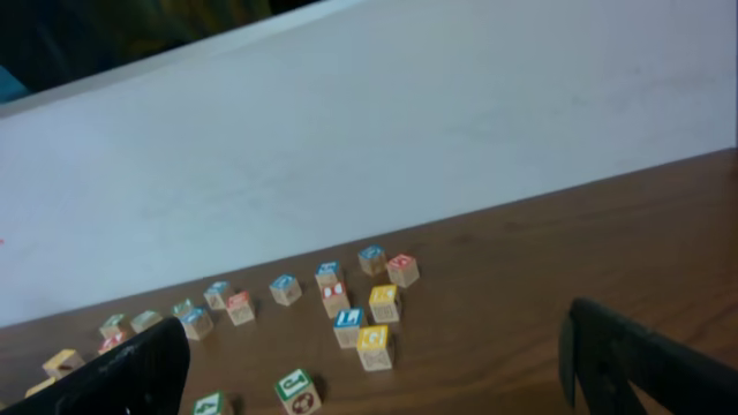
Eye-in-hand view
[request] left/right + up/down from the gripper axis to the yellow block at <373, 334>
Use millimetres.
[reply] 6 right, then 202 down
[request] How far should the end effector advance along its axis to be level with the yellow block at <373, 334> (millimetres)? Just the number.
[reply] 216
